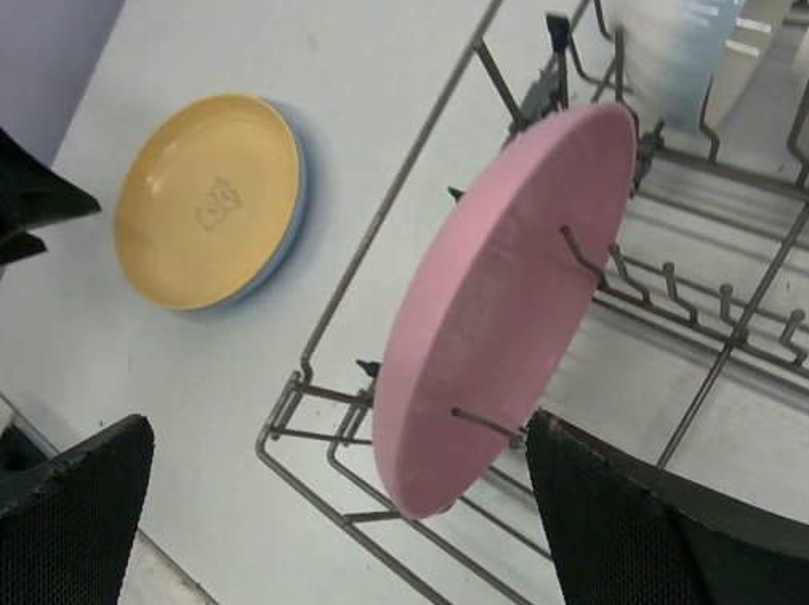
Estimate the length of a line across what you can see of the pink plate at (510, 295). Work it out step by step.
True span: about 16.6 cm
Edges: (392, 500), (599, 103)
Span in the image = sqrt((599 - 392)^2 + (500 - 103)^2) = 448 px
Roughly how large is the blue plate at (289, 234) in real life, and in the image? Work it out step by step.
True span: about 19.9 cm
Edges: (160, 306), (264, 99)
Span in the image = sqrt((264 - 160)^2 + (306 - 99)^2) = 232 px
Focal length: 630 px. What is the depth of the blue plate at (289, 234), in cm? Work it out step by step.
Depth = focal length * true span / span in the image = 630 * 19.9 / 232 = 54.0 cm
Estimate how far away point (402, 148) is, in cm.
49.1
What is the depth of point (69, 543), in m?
0.103
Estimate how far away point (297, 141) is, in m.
0.515
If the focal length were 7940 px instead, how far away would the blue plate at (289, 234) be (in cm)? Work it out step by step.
Depth = focal length * true span / span in the image = 7940 * 19.9 / 232 = 681.1 cm
